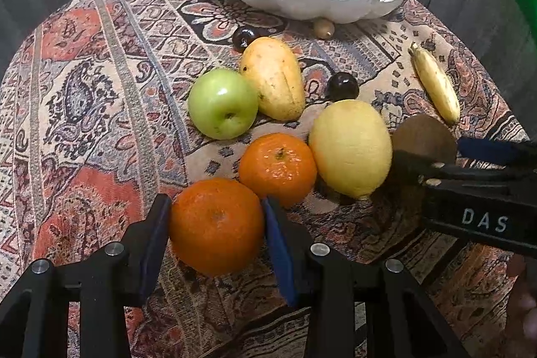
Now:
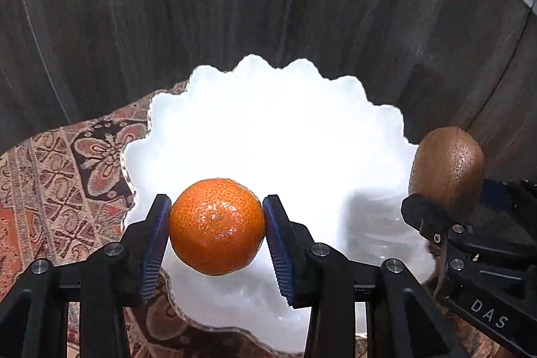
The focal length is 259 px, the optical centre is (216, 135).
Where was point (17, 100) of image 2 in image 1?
out of view
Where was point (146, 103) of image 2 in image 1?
out of view
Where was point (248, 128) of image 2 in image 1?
out of view
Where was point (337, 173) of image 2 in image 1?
out of view
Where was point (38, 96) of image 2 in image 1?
out of view
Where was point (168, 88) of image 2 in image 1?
out of view
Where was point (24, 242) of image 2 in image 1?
[107, 20]
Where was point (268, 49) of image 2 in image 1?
out of view
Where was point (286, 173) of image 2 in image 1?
out of view
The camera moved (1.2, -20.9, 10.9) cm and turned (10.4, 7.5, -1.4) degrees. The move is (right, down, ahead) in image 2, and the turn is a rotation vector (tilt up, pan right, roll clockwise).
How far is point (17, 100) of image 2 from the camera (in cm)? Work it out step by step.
In image 1: out of view, so can't triangulate
Depth by eye ≈ 29.5 cm
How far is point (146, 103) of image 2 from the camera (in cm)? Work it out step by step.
In image 1: out of view, so can't triangulate
Depth by eye ≈ 32.4 cm
